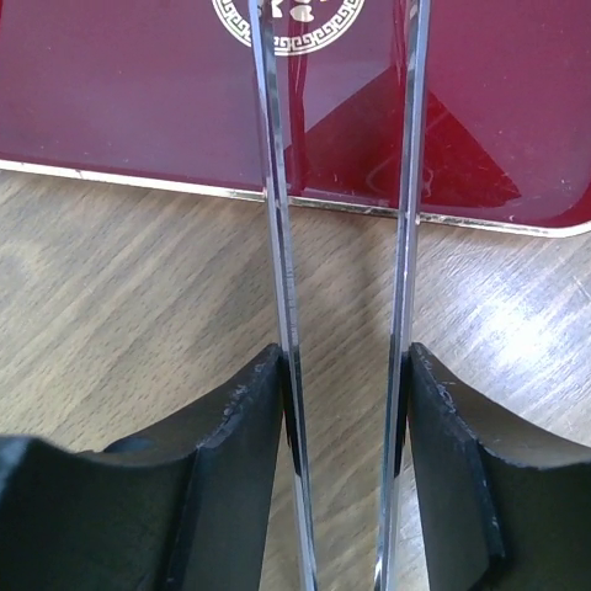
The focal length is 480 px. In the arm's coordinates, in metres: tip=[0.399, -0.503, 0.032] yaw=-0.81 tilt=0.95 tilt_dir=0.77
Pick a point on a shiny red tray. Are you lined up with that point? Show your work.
Shiny red tray: pixel (120, 91)
Going straight down, the gripper lands at: (345, 355)
Offset right in the picture ≈ -0.074 m
Offset up in the picture ≈ 0.088 m
Picture right, in the arm's axes = (cos(yaw), sin(yaw)) = (cos(-0.81), sin(-0.81)) = (0.689, -0.724)
Picture up, in the arm's axes = (-sin(yaw), cos(yaw)) = (0.724, 0.689)
Move = offset right × picture right + offset up × picture up = -0.074 × (0.689, -0.724) + 0.088 × (0.724, 0.689) = (0.013, 0.114) m
New position = tip + move = (0.399, -0.503) + (0.013, 0.114) = (0.412, -0.389) m
Distance to move = √(0.013² + 0.114²) = 0.115 m
Lined up (within 0.02 m)? 0.115 ≥ 0.02, so no
